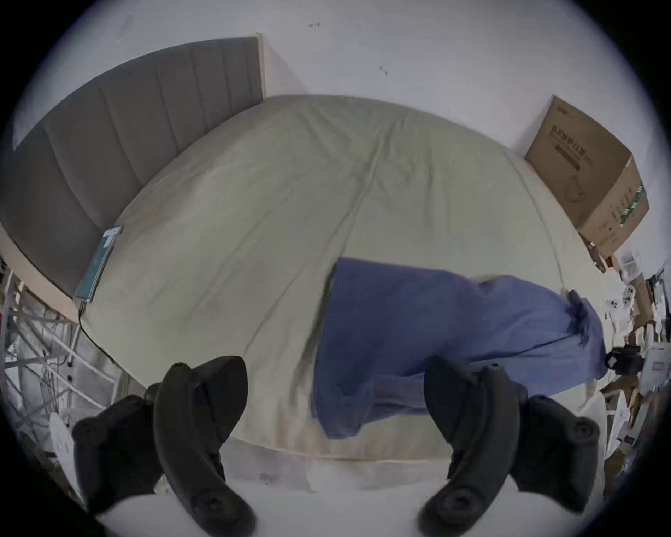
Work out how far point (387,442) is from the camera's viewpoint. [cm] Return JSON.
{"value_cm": 14}
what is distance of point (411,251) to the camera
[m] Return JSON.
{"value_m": 0.25}
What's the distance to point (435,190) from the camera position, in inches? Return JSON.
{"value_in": 13}
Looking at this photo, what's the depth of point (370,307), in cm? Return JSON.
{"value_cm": 20}
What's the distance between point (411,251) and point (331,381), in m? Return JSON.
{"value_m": 0.18}
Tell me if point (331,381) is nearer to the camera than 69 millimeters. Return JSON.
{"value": false}
